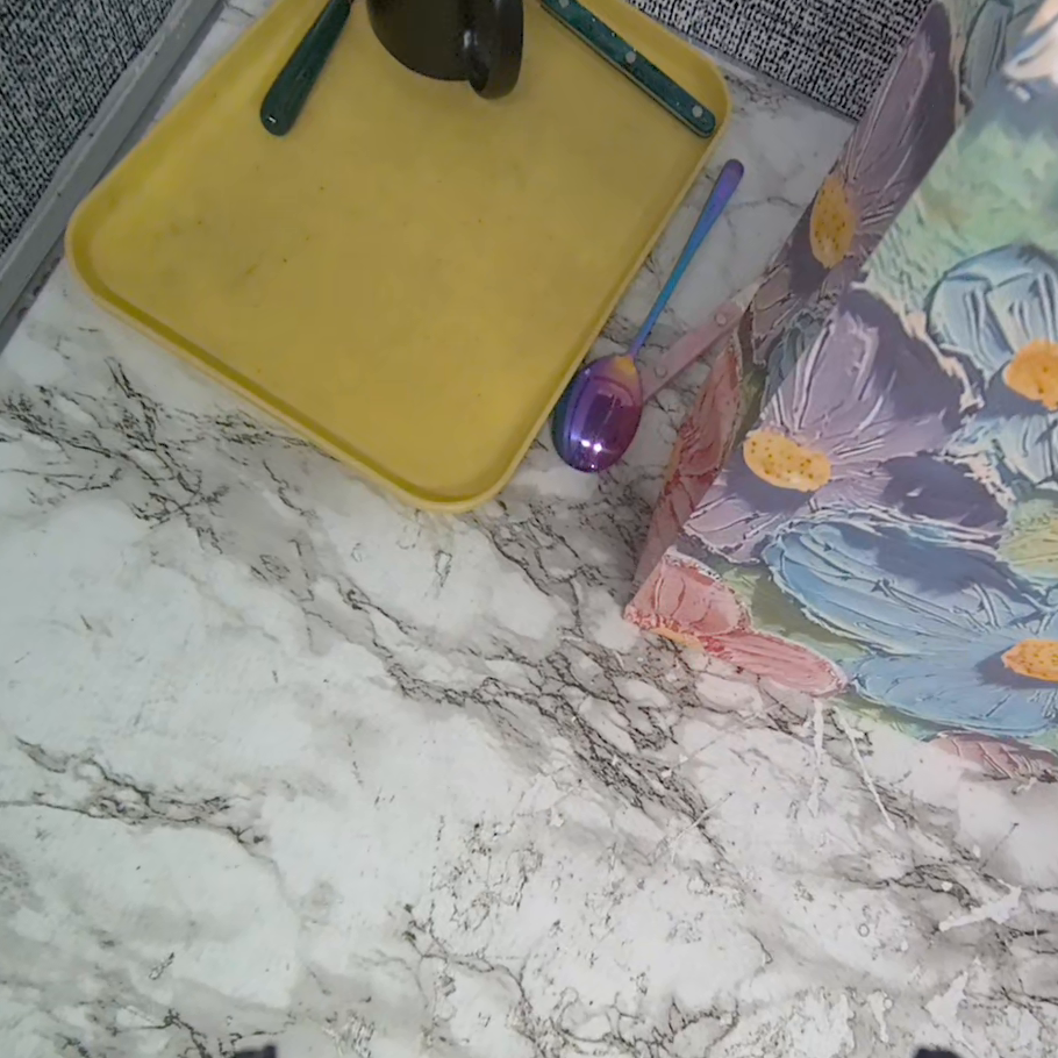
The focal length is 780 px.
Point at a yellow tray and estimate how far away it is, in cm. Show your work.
Position in the image: (381, 263)
Edge pixels: (205, 79), (595, 336)
Size in the image = sqrt((595 - 205)^2 + (336 - 79)^2) = 467 px
Real size: about 21.7 cm
Distance = focal length * real size / size in the image = 780 * 21.7 / 467 = 36.2 cm
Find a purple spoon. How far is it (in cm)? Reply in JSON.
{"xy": [599, 413], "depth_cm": 36.9}
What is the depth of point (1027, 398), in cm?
18.4
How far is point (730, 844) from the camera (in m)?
0.348
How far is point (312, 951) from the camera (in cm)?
30.5
